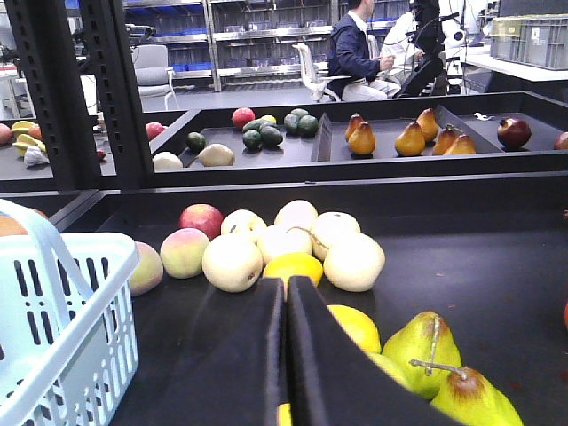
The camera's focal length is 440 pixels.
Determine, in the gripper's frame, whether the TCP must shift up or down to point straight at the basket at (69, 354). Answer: Down
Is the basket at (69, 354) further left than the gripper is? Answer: Yes
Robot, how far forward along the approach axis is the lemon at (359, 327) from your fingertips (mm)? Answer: 274 millimetres
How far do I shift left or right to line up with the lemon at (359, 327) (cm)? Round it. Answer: Right 8 centimetres
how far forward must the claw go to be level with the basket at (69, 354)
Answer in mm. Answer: 160 millimetres
